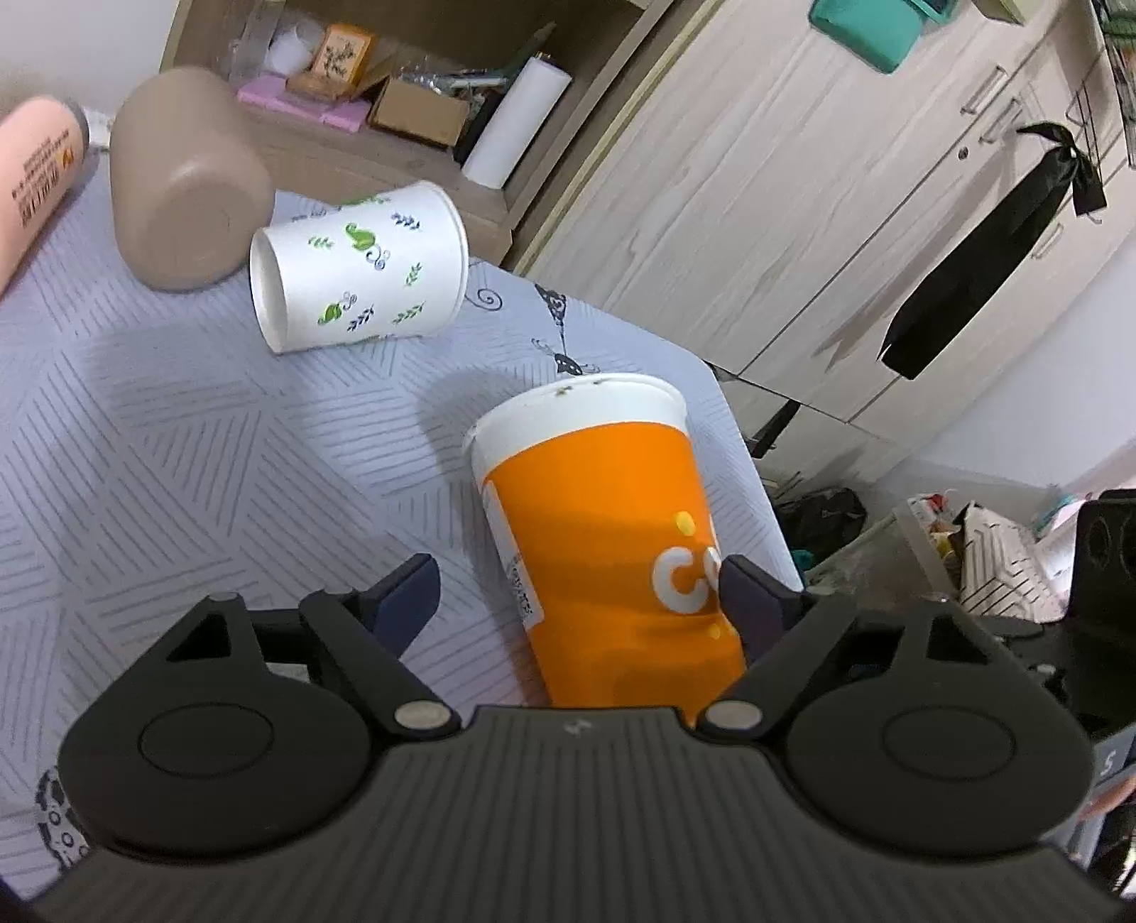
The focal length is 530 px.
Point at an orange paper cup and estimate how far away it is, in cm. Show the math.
Location: (586, 472)
Edge pixels: (508, 577), (713, 530)
Span in the image = sqrt((713 - 508)**2 + (577 - 530)**2) = 210 px
Physical span ~ 6.8 cm
Distance = focal length * physical span / span in the image = 530 * 6.8 / 210 = 17.2 cm
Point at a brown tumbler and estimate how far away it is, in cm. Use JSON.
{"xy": [191, 187], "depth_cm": 14.1}
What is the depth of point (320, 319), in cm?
18.1
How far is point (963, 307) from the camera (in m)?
0.568
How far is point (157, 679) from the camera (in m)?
0.054
